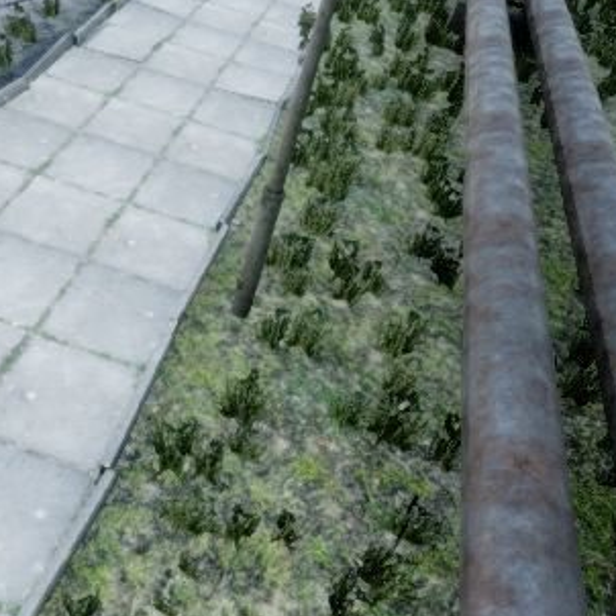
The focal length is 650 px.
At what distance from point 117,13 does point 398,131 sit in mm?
4711

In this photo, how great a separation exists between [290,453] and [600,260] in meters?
3.06

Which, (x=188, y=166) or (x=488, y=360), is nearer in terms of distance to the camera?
(x=488, y=360)

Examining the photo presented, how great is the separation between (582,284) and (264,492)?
3.27 metres

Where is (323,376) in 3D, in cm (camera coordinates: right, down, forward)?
(9, 57, 558)

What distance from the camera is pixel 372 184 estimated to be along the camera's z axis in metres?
8.03

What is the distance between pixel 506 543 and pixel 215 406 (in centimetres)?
237

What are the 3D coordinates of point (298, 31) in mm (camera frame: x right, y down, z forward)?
(-227, -4620, 10963)

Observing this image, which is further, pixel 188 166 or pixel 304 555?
pixel 188 166

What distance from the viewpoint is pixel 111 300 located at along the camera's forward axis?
550cm

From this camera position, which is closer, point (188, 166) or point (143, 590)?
point (143, 590)

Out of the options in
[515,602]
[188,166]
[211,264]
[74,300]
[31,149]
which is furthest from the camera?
[188,166]

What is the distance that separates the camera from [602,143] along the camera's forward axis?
722 centimetres

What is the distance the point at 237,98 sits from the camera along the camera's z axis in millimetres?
8734

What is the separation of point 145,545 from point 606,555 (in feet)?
11.0

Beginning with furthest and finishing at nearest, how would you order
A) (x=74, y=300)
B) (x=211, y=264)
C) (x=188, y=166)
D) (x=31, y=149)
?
1. (x=188, y=166)
2. (x=31, y=149)
3. (x=211, y=264)
4. (x=74, y=300)

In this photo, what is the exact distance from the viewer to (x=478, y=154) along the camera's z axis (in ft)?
21.8

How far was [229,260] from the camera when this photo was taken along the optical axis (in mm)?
6320

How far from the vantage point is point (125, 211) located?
642 cm

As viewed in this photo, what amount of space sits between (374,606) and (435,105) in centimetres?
798

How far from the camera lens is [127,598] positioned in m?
3.83

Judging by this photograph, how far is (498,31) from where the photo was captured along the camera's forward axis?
29.9 ft

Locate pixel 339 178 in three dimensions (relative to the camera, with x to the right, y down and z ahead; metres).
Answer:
(0.32, -1.53, 7.81)
